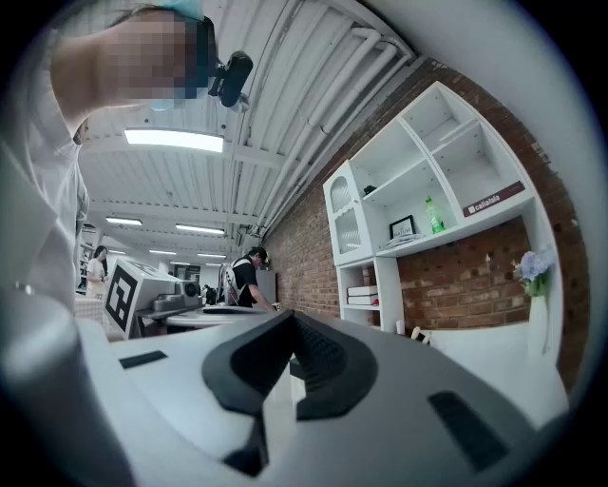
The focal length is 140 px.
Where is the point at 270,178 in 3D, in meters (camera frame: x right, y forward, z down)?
(-0.437, 2.341, -1.102)

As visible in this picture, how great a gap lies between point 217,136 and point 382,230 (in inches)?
65.25

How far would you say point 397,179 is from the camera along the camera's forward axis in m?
0.576

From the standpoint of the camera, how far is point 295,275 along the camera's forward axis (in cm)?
215.5

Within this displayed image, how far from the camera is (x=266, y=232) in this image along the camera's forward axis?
3897mm

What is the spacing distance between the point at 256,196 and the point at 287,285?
6.046ft

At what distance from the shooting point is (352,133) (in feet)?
4.105

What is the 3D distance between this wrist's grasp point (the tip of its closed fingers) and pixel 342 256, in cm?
80.4

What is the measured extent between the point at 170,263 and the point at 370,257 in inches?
191.94

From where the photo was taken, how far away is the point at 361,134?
114.8 cm

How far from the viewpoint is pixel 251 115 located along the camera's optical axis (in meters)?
1.302

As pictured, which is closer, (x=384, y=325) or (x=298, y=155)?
(x=384, y=325)

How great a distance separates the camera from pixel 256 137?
159.6 centimetres

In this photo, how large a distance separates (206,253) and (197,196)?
5.883 ft

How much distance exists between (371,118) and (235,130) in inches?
56.32

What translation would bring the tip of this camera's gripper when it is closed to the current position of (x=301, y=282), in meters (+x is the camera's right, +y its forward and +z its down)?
(0.091, 1.877, 0.525)

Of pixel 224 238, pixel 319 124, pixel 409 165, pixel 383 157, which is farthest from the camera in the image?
pixel 224 238

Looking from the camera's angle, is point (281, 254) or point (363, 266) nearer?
point (363, 266)

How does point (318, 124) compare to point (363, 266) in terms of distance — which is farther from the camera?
point (318, 124)

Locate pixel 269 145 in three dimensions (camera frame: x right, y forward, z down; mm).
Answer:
(-361, 1741, -1336)

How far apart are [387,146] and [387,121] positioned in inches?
19.70

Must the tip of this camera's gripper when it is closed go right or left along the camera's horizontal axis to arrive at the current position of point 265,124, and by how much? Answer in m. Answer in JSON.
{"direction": "left", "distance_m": 0.353}

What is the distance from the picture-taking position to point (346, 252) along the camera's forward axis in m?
0.847

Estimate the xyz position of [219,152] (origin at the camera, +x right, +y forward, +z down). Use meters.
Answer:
(-0.918, 1.461, -1.087)

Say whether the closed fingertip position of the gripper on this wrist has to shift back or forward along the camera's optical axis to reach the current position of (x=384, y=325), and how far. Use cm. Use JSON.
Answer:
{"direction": "forward", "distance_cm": 45.2}

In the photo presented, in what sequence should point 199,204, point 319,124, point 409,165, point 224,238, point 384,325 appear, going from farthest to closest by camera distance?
point 224,238, point 199,204, point 319,124, point 409,165, point 384,325

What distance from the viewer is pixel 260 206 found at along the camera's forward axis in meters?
3.168
